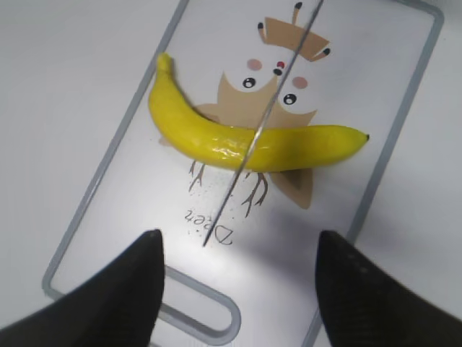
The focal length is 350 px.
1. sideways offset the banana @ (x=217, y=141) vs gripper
About 1.5cm to the left.
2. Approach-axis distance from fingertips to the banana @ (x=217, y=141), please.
I'd say 15.9cm.
